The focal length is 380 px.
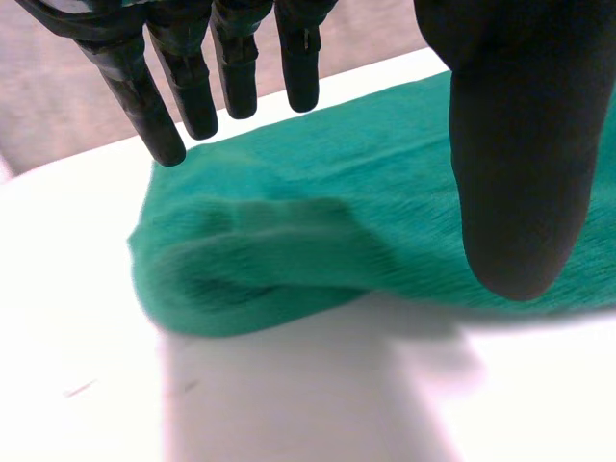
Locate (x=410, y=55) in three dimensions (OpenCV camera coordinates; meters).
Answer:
(0.184, -0.324, 0.680)

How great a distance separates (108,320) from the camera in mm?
200

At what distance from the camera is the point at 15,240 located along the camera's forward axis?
1.132 ft

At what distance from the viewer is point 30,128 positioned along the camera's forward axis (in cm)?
60.1

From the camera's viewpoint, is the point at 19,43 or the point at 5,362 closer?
the point at 5,362

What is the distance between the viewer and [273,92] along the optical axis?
0.669 m

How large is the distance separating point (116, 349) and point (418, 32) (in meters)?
0.726

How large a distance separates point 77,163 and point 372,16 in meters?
0.545

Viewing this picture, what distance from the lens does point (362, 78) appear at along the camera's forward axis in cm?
62.3

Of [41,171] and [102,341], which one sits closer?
[102,341]

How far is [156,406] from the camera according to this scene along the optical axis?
14.3 centimetres

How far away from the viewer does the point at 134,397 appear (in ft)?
0.490

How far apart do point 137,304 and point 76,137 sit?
0.549 meters

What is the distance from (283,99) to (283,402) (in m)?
0.557

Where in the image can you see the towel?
(319, 231)

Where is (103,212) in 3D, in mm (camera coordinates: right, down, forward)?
(-191, -20, 349)

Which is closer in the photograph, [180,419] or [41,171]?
[180,419]

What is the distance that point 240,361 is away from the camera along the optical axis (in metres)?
0.153
